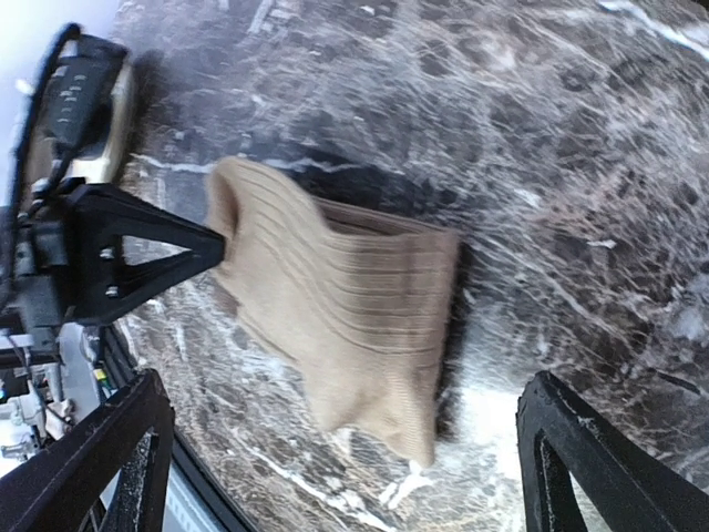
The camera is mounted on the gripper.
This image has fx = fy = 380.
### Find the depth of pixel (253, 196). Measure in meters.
Maybe 0.173 meters.

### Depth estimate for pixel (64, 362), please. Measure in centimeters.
Its depth is about 59.2 centimeters.

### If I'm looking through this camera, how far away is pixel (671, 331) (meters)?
0.086 meters or so.

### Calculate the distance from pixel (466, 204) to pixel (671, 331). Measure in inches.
3.3 inches

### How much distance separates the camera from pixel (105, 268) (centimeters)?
Roughly 16.2 centimeters from the viewpoint.

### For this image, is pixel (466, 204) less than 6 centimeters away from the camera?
No

